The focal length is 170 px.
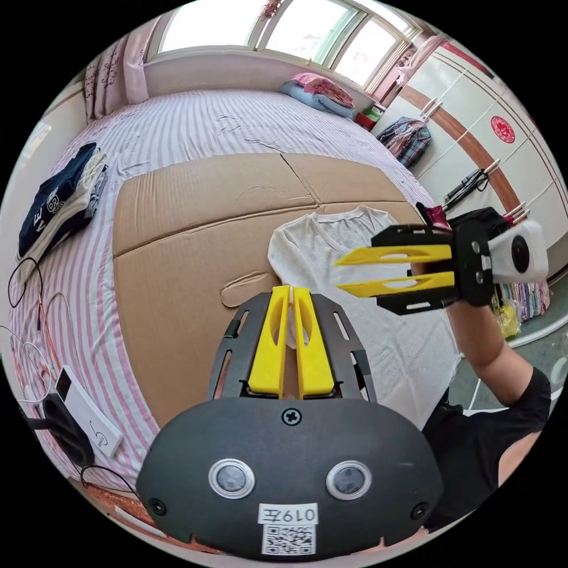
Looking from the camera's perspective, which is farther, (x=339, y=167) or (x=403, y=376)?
(x=339, y=167)

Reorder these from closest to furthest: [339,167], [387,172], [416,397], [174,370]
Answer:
[174,370], [416,397], [339,167], [387,172]

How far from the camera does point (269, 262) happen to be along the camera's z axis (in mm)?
406

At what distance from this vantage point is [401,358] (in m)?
0.425

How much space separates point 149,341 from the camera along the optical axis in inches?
10.46

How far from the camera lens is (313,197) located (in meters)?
0.540

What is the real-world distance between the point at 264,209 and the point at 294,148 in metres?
0.570

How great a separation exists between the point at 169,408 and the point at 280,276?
39.0 cm

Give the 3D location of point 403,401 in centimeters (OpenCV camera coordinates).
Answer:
(37.9, 37.0, 38.1)

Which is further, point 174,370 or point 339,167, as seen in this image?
point 339,167

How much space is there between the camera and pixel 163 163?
0.425 metres

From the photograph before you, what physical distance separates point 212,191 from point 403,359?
790 millimetres

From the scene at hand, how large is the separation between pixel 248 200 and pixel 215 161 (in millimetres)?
244

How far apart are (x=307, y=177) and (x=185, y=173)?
17.86 inches

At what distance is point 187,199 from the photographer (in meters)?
0.389

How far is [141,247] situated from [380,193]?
1.063 meters

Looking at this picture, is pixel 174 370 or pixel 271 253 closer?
pixel 174 370

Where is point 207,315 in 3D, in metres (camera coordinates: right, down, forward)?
(-0.165, 0.058, 0.322)

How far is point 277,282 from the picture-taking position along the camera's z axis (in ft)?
1.295

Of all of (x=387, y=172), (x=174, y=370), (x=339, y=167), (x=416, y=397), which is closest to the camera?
(x=174, y=370)

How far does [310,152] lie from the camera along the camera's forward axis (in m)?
0.730

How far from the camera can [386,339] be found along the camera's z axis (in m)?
0.429

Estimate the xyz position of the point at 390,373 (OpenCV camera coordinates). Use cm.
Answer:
(30.8, 25.6, 39.7)
